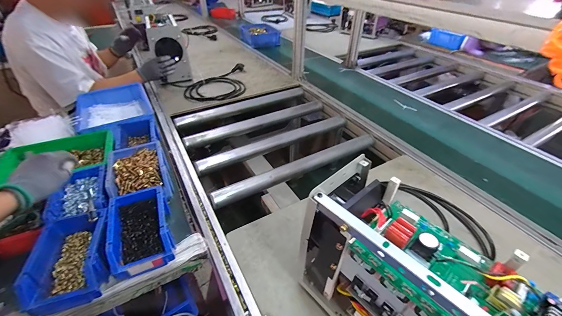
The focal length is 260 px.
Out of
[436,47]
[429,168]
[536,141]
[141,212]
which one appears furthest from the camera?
[436,47]

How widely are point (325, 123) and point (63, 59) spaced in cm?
122.8

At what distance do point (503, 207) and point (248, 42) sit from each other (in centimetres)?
174.9

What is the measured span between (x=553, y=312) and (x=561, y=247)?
45.1 centimetres

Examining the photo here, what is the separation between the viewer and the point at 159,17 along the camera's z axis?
4.667 ft

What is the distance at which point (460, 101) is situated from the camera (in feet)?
3.813

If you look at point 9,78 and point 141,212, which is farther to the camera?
point 9,78

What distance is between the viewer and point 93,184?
0.611 meters

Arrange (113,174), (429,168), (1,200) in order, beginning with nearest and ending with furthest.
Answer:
1. (1,200)
2. (113,174)
3. (429,168)

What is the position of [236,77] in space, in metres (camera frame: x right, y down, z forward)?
(-0.238, -0.427, 1.354)

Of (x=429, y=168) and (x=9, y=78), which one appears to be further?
(x=9, y=78)

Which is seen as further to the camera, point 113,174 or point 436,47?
point 436,47

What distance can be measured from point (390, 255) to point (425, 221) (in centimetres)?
12.1

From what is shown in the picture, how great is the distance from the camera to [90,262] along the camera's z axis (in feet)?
1.363

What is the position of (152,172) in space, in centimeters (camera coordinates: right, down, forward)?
(-31.0, 3.5, 61.6)

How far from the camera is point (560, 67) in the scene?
43.1cm

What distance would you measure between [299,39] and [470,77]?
1061 mm

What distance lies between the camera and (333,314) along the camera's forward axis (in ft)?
1.447

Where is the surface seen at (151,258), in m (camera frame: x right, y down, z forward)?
(-0.234, 0.182, 0.464)

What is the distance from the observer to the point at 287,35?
2.148m

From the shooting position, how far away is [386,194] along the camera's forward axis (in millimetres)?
392

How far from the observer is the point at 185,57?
4.002 feet

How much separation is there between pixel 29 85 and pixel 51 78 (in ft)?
0.387
